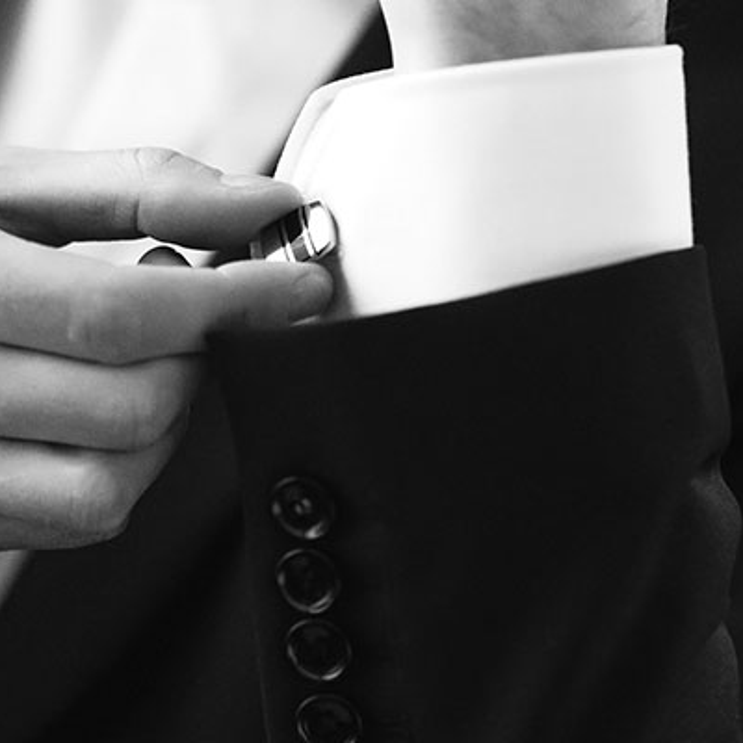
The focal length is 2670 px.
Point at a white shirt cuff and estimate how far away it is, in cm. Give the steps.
Location: (495, 173)
Edge pixels: (305, 195), (684, 143)
Span in pixels = √((684 - 305)² + (195 - 143)²) = 383 px
True span ≈ 8.0 cm
Depth = focal length · true span / span in pixels = 2670 · 8.0 / 383 = 55.8 cm
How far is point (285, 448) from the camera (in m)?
0.567
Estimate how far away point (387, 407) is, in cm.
55.7
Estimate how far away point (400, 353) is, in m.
0.553
